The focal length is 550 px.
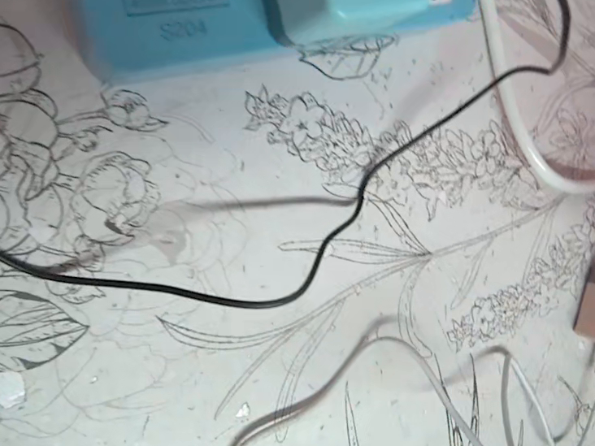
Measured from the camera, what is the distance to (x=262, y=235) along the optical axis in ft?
0.780

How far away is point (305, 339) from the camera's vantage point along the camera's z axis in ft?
0.820

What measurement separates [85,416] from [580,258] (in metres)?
0.280

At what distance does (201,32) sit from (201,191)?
60 mm

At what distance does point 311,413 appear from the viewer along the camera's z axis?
0.255 meters

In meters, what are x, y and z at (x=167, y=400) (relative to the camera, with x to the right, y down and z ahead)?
(-0.050, 0.066, 0.228)

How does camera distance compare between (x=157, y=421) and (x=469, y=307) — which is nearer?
(x=157, y=421)

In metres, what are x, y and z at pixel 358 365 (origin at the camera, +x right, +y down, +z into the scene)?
(0.031, 0.065, 0.263)

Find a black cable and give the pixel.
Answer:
[210,298]

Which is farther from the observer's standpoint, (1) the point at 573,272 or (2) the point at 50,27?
(1) the point at 573,272

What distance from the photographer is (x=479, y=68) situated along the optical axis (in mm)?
277

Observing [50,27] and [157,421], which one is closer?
[50,27]

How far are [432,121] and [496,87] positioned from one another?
4.7 cm

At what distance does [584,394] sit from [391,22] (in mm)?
275

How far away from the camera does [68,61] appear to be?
0.204 m

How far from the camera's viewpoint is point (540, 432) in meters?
0.320

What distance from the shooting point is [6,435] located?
0.680ft

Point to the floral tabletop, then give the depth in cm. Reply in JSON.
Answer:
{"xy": [59, 417], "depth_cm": 21.3}

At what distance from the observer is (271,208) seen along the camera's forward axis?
0.238 meters
